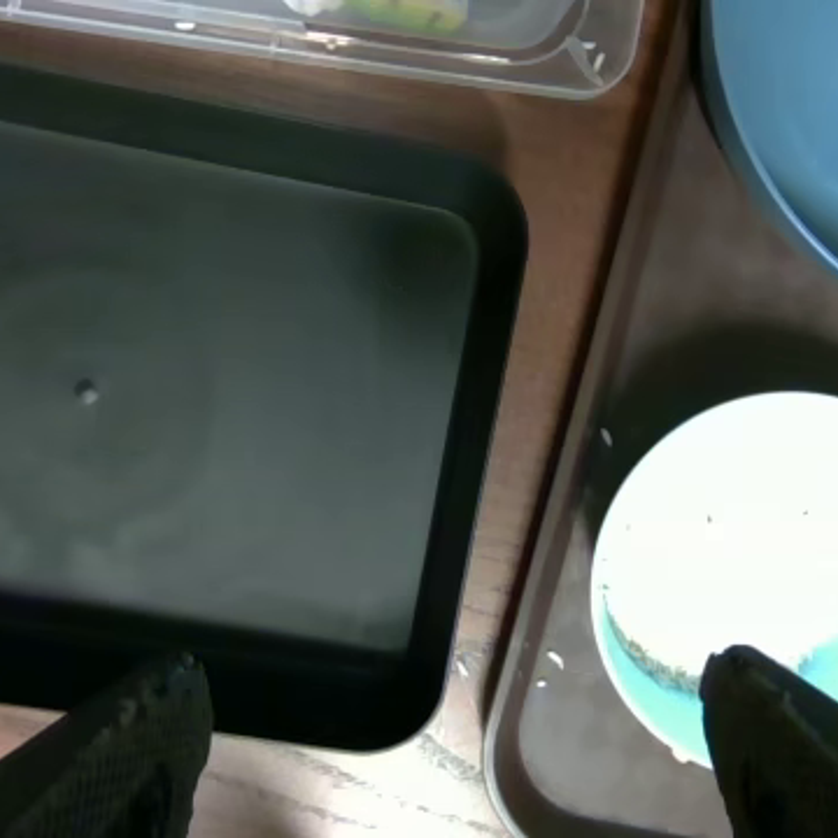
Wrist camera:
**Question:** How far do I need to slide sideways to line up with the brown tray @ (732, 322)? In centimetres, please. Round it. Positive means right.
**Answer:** +10

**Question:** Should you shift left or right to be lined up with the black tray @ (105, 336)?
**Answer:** left

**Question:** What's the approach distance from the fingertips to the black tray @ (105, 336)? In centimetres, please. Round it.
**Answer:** 18

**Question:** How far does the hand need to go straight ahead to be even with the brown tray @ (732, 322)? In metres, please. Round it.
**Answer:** 0.19

